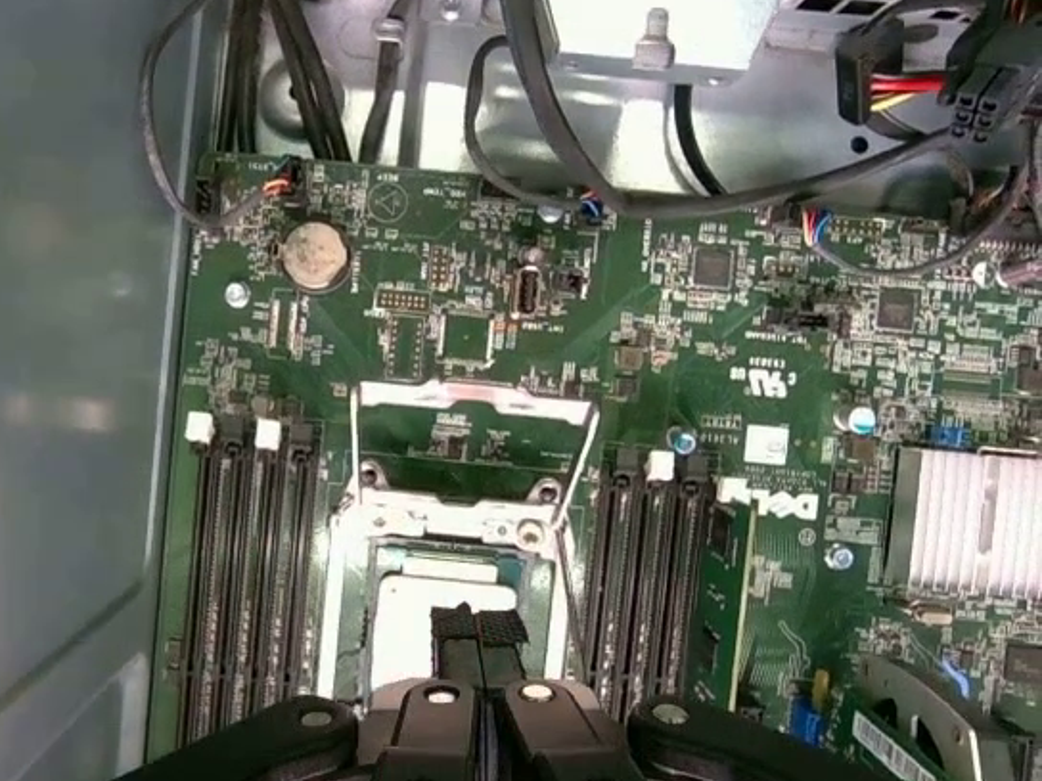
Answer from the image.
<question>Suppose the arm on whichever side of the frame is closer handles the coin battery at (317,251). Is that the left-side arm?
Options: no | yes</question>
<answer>yes</answer>
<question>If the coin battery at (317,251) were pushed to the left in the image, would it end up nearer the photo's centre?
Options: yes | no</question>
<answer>no</answer>
